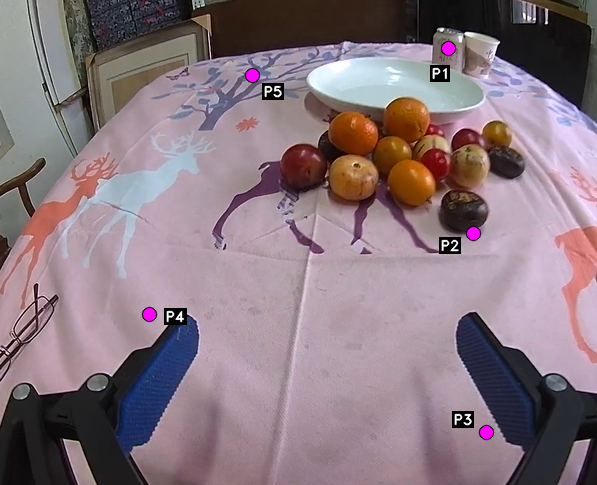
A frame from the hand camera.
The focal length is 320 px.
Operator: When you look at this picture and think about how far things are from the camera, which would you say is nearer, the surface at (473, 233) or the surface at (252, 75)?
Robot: the surface at (473, 233)
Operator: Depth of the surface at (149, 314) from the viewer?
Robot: 19.9 centimetres
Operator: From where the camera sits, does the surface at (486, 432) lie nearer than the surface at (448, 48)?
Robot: yes
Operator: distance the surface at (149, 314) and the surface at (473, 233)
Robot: 25.0 centimetres
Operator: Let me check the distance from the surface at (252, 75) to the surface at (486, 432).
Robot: 61.7 centimetres
